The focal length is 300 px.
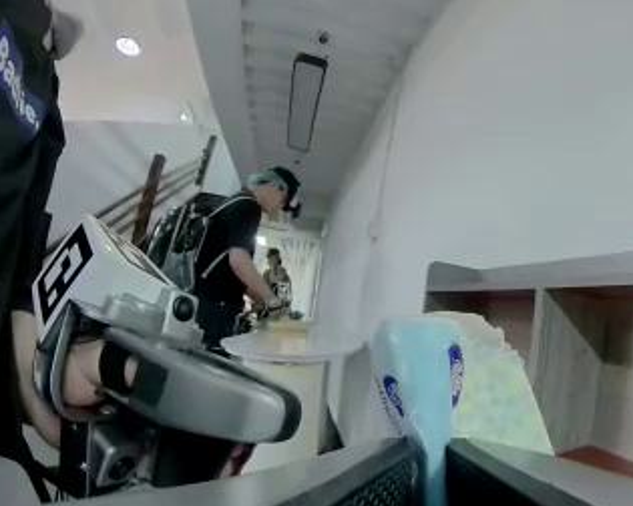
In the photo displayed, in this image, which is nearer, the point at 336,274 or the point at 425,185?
the point at 425,185

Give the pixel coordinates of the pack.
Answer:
(455, 370)

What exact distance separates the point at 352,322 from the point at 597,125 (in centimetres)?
154.3

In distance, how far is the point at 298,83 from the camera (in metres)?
1.830

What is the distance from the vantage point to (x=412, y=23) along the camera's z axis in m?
1.486

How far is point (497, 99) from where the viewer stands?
0.656 m

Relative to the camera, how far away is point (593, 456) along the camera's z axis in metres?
0.204

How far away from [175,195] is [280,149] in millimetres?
2458

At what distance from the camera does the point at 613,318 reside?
0.822 feet

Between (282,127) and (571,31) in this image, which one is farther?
(282,127)

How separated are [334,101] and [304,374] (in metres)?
2.106

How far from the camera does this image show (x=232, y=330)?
142.3cm

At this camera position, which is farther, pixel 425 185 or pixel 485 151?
pixel 425 185

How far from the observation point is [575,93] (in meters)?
0.385

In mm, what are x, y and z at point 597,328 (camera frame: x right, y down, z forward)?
(341, 92, 259)

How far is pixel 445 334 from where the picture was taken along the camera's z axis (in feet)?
0.326

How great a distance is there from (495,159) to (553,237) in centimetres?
30.3

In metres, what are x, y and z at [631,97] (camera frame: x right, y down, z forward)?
(0.433, -0.259, 0.265)
